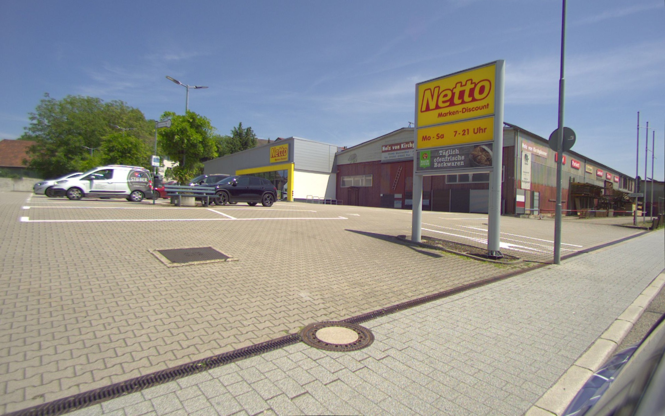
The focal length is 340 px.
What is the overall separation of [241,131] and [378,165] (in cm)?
4533

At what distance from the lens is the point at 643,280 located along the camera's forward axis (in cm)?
666

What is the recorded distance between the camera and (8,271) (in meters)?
4.54

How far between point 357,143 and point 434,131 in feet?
95.8

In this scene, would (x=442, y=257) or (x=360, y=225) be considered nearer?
(x=442, y=257)

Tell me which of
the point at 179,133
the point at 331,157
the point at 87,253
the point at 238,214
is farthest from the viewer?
the point at 331,157

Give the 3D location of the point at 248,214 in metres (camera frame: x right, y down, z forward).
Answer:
(-2.79, 0.35, 12.15)

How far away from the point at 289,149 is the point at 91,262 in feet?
111

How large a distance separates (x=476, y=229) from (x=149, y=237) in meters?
11.9

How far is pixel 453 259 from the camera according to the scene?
789cm

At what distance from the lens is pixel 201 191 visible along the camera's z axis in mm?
14121

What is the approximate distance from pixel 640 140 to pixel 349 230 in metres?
22.4

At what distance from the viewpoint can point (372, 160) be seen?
37718mm

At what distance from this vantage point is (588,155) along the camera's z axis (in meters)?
41.5

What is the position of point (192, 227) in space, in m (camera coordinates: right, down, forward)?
(-3.51, 0.58, 8.91)

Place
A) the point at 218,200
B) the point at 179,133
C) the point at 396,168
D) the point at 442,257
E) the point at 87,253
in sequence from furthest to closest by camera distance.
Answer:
the point at 396,168 → the point at 218,200 → the point at 179,133 → the point at 442,257 → the point at 87,253

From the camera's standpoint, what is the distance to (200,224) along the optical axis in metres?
9.44

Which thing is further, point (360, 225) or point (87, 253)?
point (360, 225)

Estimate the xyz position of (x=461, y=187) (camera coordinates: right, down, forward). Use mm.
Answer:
(11573, -1373, 29755)

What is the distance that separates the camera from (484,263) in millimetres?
7697

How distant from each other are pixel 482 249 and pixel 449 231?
340 cm

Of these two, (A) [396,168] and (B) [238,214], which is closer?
(B) [238,214]

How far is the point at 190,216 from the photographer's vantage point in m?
10.5
